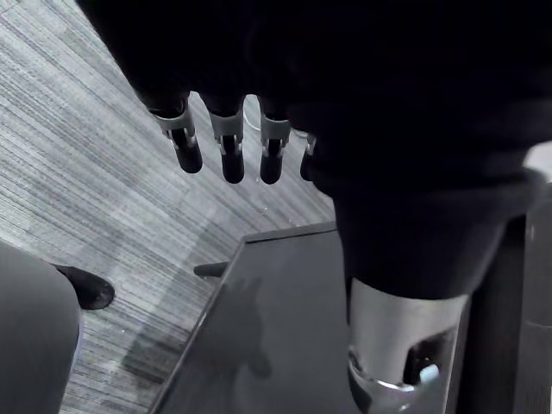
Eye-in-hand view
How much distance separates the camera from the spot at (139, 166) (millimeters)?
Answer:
591 millimeters
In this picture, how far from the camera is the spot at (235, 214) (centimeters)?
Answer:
72.9 centimeters
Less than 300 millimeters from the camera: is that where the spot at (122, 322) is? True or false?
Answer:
false
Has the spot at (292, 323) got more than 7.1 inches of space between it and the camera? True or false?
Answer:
true
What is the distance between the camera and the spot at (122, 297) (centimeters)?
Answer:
55.2 centimeters
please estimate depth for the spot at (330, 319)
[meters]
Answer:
0.243 meters
